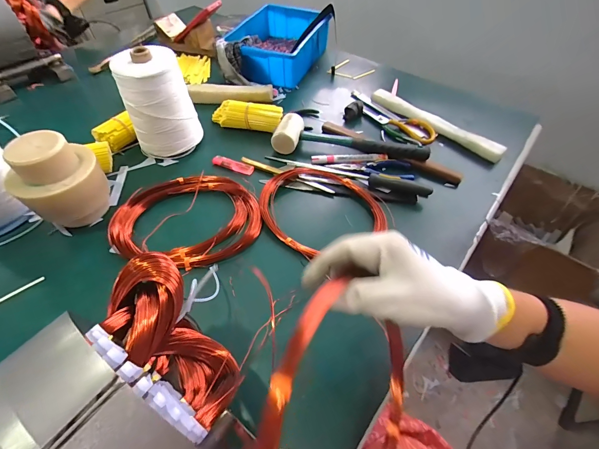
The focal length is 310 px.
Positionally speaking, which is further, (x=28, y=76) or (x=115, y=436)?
(x=28, y=76)

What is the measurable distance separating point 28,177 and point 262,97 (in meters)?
0.455

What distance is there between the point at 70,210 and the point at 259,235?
0.267 metres

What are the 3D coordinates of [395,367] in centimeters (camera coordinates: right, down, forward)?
(9.0, 13.5, 29.0)

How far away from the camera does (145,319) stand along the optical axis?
0.778 ft

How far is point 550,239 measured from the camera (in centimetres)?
124.6

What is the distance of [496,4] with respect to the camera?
2.735ft

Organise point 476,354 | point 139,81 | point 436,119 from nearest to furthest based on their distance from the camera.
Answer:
point 476,354 < point 139,81 < point 436,119

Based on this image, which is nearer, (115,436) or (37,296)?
(115,436)

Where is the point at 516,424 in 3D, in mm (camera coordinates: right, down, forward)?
(685, 632, 967)

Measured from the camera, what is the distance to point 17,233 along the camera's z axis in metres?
0.477

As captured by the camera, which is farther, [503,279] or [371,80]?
[503,279]

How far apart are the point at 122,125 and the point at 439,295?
614mm

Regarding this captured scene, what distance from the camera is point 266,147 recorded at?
60.1 centimetres

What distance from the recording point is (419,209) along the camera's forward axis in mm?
526

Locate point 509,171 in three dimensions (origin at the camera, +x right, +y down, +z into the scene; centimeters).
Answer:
(37.6, -9.5, 55.0)

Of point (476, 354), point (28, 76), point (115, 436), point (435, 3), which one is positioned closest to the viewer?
point (115, 436)

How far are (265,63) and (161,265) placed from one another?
0.610m

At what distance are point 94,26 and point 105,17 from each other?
218mm

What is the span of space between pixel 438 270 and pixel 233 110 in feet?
1.709

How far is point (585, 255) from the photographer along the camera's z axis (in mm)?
974

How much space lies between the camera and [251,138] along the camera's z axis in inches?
24.75

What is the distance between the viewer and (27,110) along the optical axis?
30.52 inches
